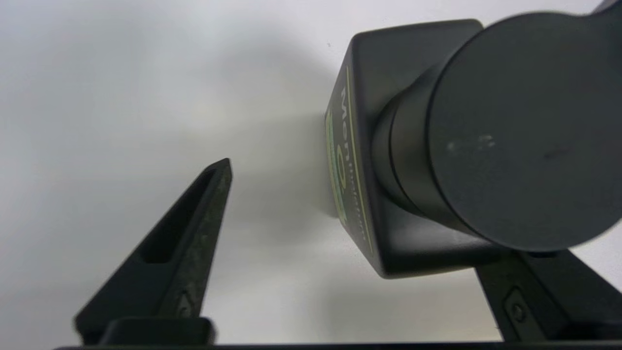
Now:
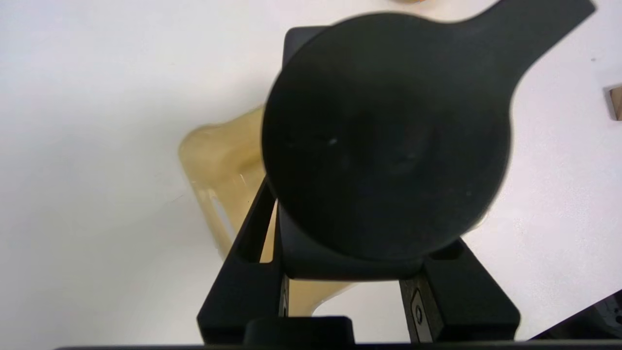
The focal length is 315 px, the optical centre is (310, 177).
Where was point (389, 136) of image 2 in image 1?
moved
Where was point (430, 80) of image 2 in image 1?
moved
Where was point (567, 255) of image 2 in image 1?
out of view
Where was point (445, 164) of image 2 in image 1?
moved
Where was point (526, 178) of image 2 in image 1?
out of view
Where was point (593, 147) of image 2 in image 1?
out of view
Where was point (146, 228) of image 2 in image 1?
out of view
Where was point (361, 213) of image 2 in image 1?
moved
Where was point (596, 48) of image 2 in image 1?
out of view
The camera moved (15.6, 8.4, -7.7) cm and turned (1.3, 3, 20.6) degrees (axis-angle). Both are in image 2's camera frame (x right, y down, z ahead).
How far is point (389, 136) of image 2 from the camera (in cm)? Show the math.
In image 1: it moved, so can't triangulate
Estimated depth ≈ 8.5 cm
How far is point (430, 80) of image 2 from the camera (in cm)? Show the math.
In image 1: it moved, so can't triangulate
Estimated depth ≈ 8.4 cm
